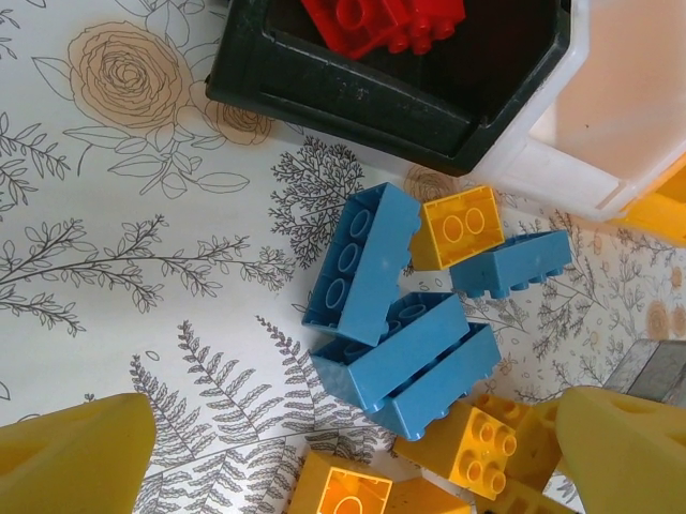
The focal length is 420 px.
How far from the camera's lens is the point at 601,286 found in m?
0.303

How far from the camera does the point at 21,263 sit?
13.1cm

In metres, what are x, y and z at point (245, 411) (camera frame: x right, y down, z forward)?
(-0.040, 0.061, 0.165)

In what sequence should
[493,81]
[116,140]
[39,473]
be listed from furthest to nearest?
1. [493,81]
2. [116,140]
3. [39,473]

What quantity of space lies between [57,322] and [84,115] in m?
0.071

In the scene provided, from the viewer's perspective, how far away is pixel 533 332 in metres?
0.259

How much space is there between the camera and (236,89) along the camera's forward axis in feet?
0.450

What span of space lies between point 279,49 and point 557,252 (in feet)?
0.577

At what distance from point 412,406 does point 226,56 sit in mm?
144

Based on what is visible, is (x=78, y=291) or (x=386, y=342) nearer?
(x=78, y=291)

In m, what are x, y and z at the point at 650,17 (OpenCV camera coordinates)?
(0.173, -0.137, 0.236)

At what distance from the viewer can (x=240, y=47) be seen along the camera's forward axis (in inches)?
5.03

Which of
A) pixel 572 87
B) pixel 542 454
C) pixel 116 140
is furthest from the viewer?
pixel 572 87

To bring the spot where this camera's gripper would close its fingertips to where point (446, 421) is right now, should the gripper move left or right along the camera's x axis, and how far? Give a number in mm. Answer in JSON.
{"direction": "right", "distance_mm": 42}

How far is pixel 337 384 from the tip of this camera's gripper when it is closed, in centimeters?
7.7

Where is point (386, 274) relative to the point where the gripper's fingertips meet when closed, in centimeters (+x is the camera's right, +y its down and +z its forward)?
(1.4, -2.8, 7.1)

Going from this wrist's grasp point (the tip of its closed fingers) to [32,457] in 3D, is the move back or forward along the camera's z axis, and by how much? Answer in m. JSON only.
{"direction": "back", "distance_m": 0.028}

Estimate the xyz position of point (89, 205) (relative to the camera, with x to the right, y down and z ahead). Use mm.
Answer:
(-88, -18, 142)

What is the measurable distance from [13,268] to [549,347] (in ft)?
0.912

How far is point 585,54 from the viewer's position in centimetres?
16.2

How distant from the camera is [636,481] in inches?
2.73

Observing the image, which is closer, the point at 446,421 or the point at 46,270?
the point at 46,270

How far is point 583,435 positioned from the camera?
3.29 inches

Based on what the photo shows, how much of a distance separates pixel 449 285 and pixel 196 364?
0.134m

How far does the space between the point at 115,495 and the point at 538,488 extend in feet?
0.598

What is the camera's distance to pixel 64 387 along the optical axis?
135 mm

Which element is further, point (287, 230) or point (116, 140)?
point (287, 230)
